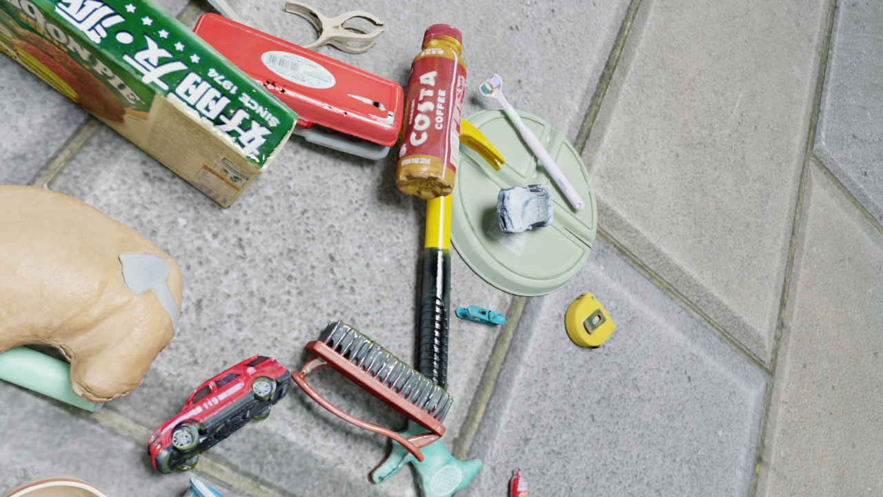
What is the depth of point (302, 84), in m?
0.565
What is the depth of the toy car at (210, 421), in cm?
50.3
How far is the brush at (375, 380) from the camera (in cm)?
56.0
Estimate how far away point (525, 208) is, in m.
0.661
